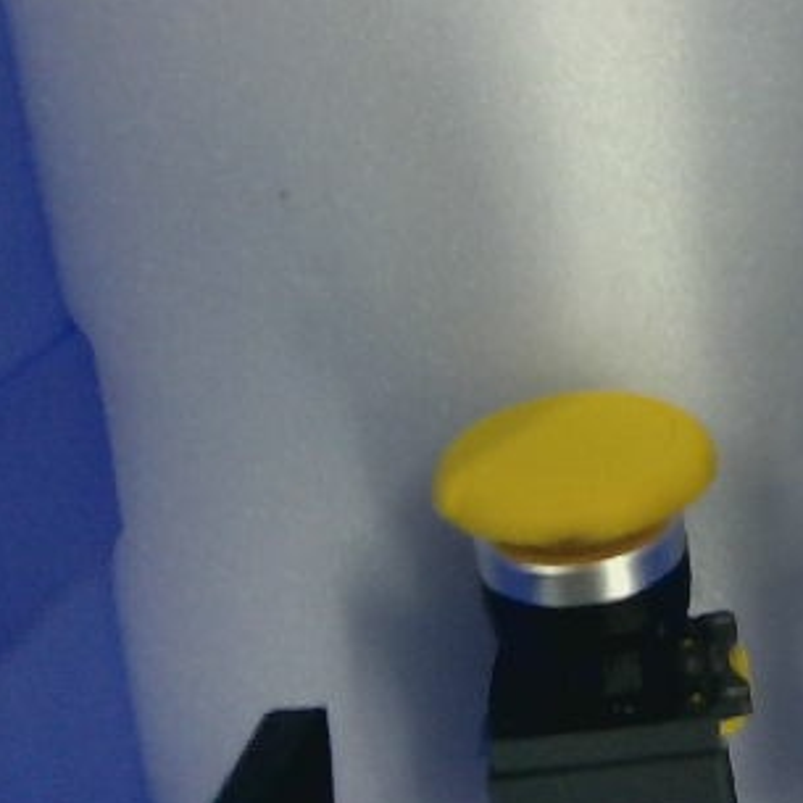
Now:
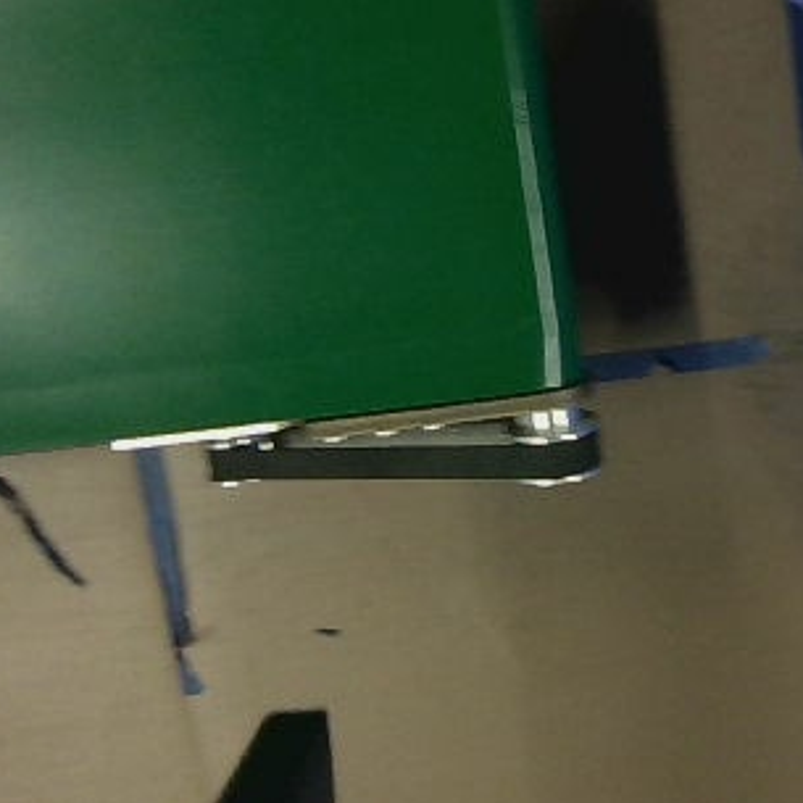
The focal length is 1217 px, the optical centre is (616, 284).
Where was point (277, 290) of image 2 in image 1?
out of view
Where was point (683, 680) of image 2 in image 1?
out of view
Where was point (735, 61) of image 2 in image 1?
out of view
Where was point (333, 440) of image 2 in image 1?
out of view
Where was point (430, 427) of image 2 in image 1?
out of view
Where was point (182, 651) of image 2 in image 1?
out of view
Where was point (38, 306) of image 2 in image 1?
out of view
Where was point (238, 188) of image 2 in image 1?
out of view
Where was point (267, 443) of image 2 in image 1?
out of view
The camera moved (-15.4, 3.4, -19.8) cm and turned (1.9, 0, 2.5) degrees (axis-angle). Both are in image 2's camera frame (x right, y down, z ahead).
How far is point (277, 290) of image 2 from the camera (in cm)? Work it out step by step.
Match in image 1: out of view, so can't triangulate
Estimated depth: about 33.6 cm
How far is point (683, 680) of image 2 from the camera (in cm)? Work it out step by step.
Match in image 1: out of view, so can't triangulate
Estimated depth: about 44.3 cm
